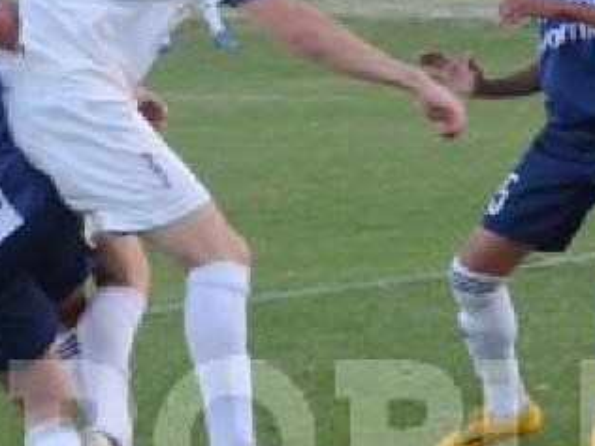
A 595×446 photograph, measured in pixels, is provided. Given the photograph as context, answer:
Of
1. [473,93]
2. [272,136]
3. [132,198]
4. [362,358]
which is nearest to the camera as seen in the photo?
[132,198]

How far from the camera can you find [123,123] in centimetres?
784

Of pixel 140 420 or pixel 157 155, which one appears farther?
pixel 140 420

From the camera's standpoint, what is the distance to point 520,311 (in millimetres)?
12328

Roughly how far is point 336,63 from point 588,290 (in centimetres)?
547

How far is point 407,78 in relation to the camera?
24.7 feet

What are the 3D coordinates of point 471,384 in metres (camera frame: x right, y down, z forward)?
(0.63, 0.59, 10.52)

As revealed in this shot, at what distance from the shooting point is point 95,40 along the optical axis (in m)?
7.91

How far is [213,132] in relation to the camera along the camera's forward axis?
22063mm

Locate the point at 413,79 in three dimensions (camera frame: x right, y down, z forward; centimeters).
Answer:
(30, -37, 756)

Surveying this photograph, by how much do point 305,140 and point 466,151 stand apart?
6.45ft

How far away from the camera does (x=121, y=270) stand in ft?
28.2

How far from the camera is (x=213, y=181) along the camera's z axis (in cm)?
1877

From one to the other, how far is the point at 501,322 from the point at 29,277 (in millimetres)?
2095

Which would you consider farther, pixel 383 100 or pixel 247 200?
pixel 383 100

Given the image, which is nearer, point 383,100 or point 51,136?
point 51,136

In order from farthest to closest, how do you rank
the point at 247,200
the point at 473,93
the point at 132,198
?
the point at 247,200 → the point at 473,93 → the point at 132,198

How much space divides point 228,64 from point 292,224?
12.8 m

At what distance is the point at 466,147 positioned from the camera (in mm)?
19501

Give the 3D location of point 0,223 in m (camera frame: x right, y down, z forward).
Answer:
(-0.79, 0.00, 7.81)

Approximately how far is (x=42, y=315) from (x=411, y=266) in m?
5.99

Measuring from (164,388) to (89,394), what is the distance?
2594 mm

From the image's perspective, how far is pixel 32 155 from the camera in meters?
7.88
